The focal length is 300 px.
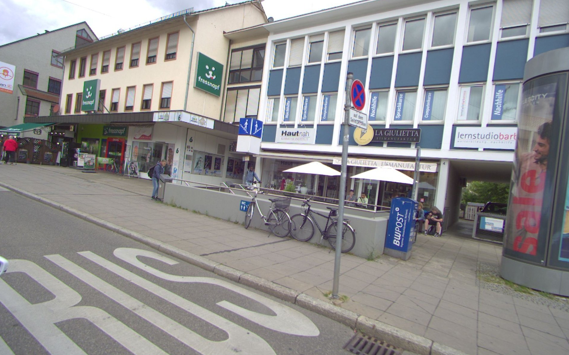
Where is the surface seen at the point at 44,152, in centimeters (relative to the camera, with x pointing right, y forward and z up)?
(-1844, 2287, 182)

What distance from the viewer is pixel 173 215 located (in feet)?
28.3

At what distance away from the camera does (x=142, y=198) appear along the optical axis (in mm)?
11198

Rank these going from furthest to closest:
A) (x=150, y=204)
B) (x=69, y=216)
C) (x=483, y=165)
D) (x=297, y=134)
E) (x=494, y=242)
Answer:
(x=297, y=134)
(x=483, y=165)
(x=494, y=242)
(x=150, y=204)
(x=69, y=216)

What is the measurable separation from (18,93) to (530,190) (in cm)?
4529

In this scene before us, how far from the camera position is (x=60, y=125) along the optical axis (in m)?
26.7

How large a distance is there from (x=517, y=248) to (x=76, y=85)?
32001 mm

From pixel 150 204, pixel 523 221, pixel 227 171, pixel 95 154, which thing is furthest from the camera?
pixel 95 154

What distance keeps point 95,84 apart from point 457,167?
22575 mm

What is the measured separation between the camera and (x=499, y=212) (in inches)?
547

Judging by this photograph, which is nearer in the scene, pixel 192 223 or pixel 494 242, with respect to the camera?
pixel 192 223

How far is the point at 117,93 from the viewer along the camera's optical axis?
22282mm

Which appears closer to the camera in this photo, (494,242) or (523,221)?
(523,221)

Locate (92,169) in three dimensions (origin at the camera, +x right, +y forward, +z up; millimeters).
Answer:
(-12561, 19461, 479)

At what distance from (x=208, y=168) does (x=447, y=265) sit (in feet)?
49.1

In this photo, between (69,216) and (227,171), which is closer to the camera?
(69,216)

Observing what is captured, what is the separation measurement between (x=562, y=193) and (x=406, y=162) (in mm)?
6728

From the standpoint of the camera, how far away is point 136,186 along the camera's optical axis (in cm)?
1490

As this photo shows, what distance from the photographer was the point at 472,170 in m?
15.0

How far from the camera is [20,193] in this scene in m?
9.52

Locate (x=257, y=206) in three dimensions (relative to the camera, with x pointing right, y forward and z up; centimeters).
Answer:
(-74, 795, -76)

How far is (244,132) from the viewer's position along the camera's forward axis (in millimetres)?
13126

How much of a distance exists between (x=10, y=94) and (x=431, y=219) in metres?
43.3
